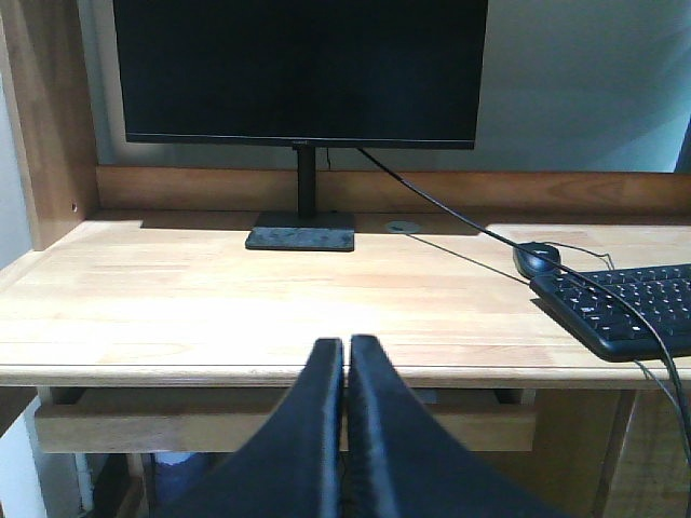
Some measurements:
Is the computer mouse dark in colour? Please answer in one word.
Yes
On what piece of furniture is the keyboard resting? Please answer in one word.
Desk
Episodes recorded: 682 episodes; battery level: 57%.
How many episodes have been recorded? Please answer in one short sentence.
A total of 682 episodes have been recorded.
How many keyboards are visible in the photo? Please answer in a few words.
One keyboard
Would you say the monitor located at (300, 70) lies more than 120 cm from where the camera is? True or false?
False.
